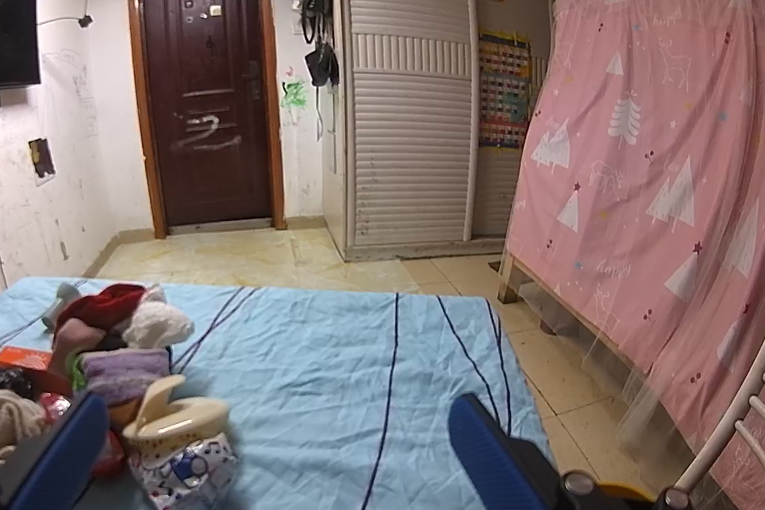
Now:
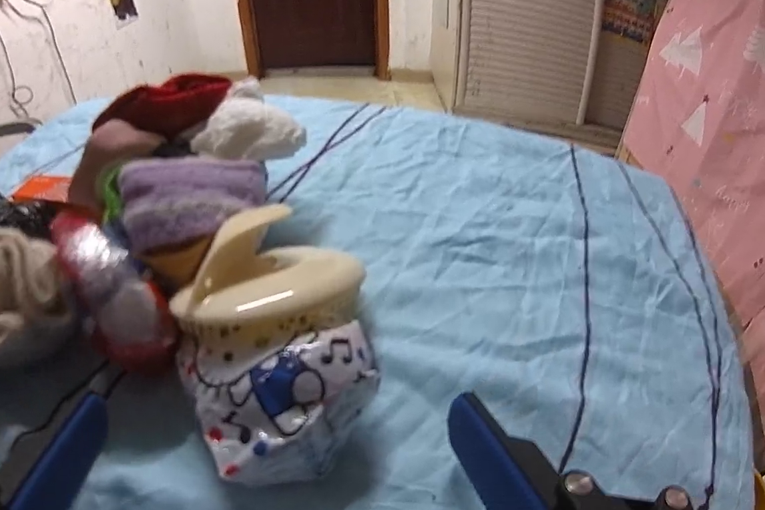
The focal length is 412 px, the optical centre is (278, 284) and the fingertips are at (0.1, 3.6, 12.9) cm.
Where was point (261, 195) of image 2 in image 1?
[166, 369]
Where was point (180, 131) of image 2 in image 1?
[114, 325]
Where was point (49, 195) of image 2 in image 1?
[25, 364]
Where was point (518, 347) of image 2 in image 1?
[333, 441]
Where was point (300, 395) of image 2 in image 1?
[195, 470]
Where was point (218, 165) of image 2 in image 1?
[139, 353]
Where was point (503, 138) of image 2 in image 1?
[339, 302]
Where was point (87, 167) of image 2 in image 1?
[58, 351]
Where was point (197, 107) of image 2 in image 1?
[124, 308]
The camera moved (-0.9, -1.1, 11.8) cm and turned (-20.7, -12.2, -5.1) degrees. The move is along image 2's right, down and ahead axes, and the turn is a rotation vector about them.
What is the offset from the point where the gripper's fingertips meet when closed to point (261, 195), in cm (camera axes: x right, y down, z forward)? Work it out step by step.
Match in image 1: (166, 369)
Lens distortion: too large to triangulate
Depth by eye ≈ 14.2 cm
Right of the camera = (x - centre x) · depth / focal length = (261 - 278) · 14.2 / 412 = -0.6 cm
Down from the camera = (y - centre y) · depth / focal length = (195 - 284) · 14.2 / 412 = -3.1 cm
Offset = (right, down, depth) - fingertips = (-0.6, -3.1, 14.2) - (0.1, 3.6, 12.9) = (-0.7, -6.7, 1.3) cm
Would closing now pinch that exact spot? no
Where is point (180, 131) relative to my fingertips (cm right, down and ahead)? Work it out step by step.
Match in image 1: (114, 325)
Lens distortion: too large to triangulate
Depth by eye ≈ 18.6 cm
Right of the camera ≈ -4.7 cm
Down from the camera ≈ -7.4 cm
Offset = (right, down, depth) - fingertips = (-4.7, -7.4, 18.6) - (0.1, 3.6, 12.9) = (-4.8, -11.0, 5.7) cm
Would closing now pinch that exact spot? no
